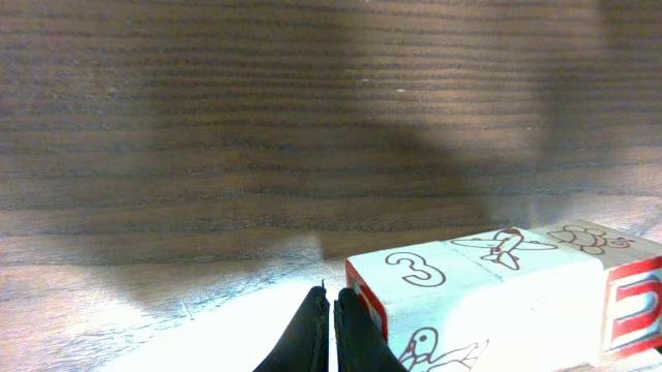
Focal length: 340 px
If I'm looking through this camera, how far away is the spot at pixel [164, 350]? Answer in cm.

11

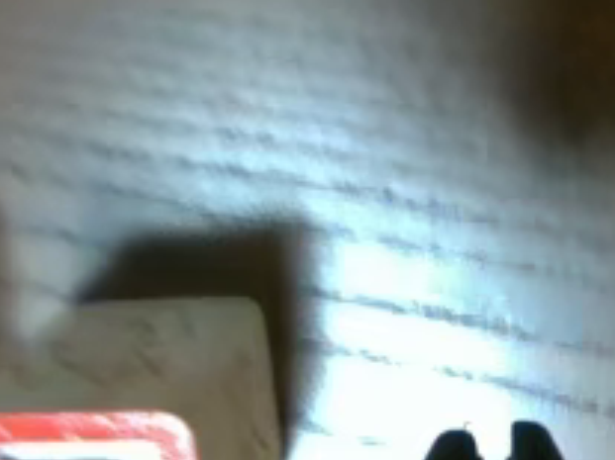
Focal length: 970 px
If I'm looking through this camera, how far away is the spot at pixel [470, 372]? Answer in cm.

14

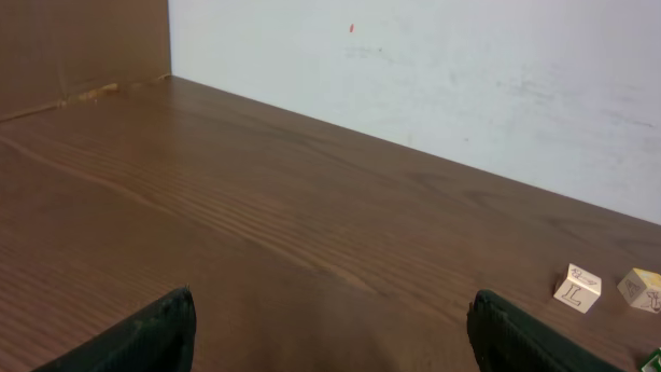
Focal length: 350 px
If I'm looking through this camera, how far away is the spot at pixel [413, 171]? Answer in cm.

53

